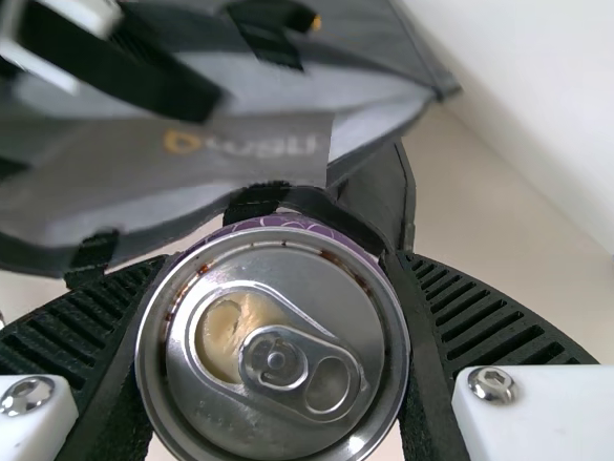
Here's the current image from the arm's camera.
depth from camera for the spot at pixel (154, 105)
20.4 cm
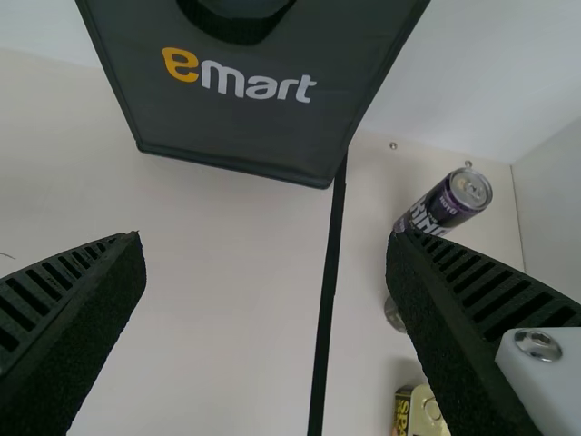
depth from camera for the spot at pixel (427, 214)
45.1 cm
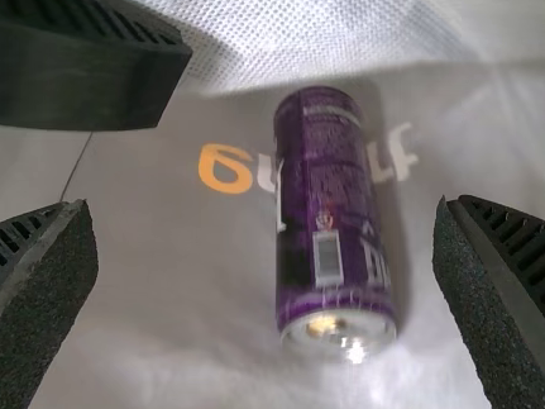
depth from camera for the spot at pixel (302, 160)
28.5 cm
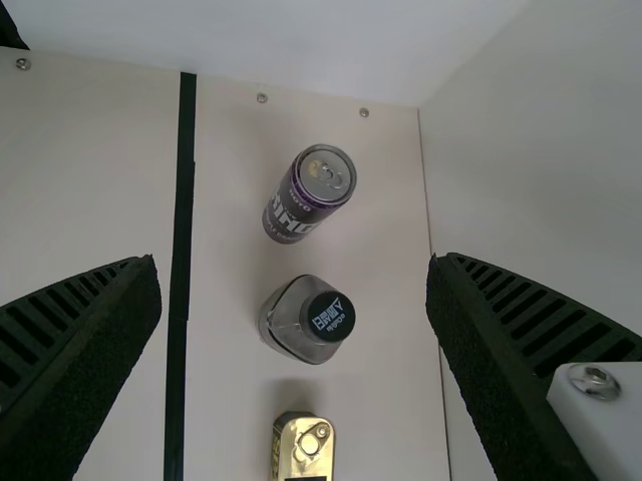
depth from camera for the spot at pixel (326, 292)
29.4 cm
